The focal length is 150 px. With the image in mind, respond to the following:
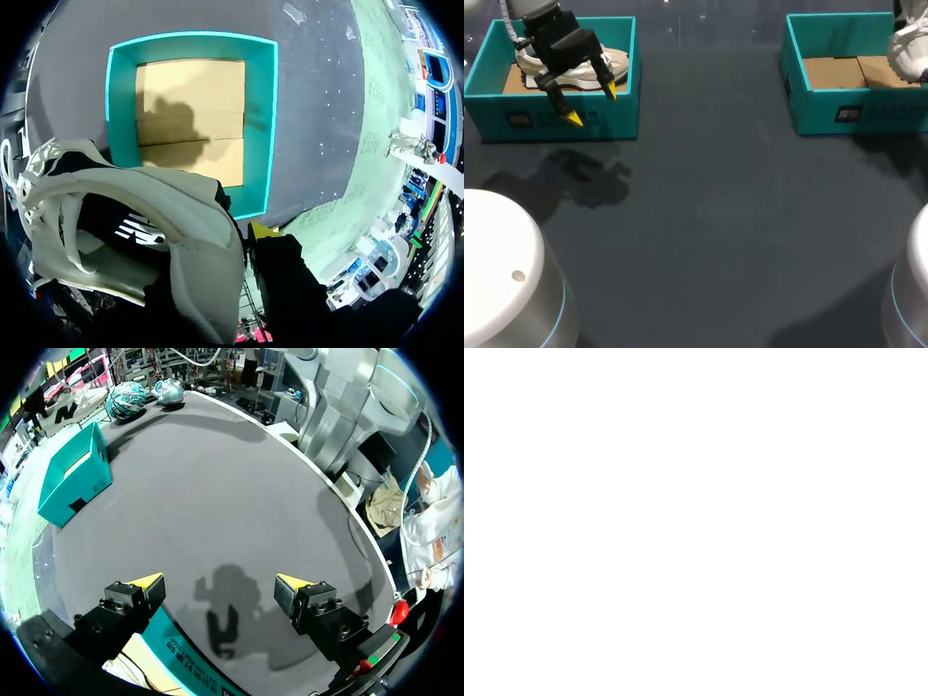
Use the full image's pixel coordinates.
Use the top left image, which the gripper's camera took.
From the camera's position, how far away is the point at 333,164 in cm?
153.4

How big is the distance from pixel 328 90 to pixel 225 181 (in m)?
1.340

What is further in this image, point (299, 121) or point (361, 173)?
point (361, 173)

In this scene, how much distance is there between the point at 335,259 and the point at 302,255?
2.486 metres

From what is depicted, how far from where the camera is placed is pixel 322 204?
184.4cm

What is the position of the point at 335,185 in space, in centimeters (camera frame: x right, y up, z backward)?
(130.0, -23.5, -168.9)

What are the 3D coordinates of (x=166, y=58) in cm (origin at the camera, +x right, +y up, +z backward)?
(-15.9, 25.1, -26.3)

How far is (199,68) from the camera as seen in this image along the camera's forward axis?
1.005 feet

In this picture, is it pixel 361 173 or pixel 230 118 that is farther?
pixel 361 173

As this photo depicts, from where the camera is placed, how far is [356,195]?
7.031ft

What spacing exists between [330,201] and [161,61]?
7.454 feet

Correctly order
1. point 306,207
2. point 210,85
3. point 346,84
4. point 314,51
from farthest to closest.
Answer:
1. point 306,207
2. point 346,84
3. point 314,51
4. point 210,85

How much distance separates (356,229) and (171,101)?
4.648 m

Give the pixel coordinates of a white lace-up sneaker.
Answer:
(196, 247)

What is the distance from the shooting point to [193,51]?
246mm

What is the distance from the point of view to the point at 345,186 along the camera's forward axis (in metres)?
1.796

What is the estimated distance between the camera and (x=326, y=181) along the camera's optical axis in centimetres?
160.3

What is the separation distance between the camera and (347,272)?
126.90 inches
